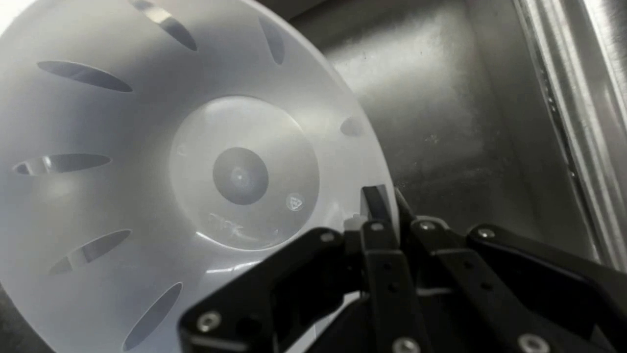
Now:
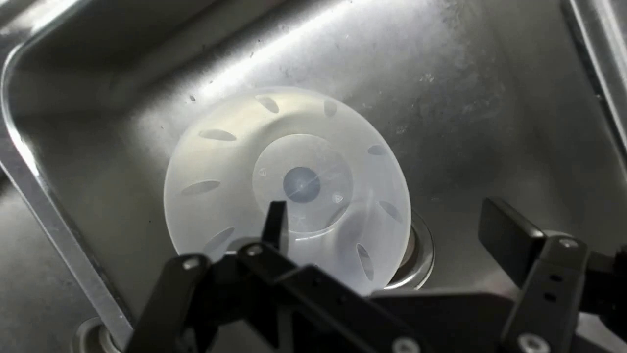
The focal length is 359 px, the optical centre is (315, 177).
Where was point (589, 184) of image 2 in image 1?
hidden
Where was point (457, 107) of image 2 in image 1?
[459, 171]
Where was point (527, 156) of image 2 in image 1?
[525, 230]
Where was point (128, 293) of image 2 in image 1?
hidden
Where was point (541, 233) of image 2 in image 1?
on the gripper
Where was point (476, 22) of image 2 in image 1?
[486, 94]
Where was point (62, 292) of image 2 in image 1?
hidden
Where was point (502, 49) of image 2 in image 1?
[509, 123]
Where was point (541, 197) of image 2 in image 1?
hidden
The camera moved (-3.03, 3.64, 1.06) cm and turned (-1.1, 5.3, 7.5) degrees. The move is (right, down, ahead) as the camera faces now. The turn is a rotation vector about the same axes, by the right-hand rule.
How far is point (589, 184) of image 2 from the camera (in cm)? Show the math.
In image 1: hidden, so can't triangulate
Depth by eye ≈ 28.8 cm
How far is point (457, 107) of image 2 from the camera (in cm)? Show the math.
In image 1: (459, 171)
Lens distortion: small
Without the rotation = (459, 171) rotated by (1.1, -5.3, -7.5) degrees = (420, 148)
Parallax in y = 148 - 107 = 41 px
Pixels from centre = 148 - 177 = -29 px
Depth = (focal length * move down - pixels from centre * move ahead) / parallax = (359 * 3.64 - (-29) * 1.06) / 41 = (1306.76 - (-30.74)) / 41 = 1337.5 / 41 = 32.6 cm
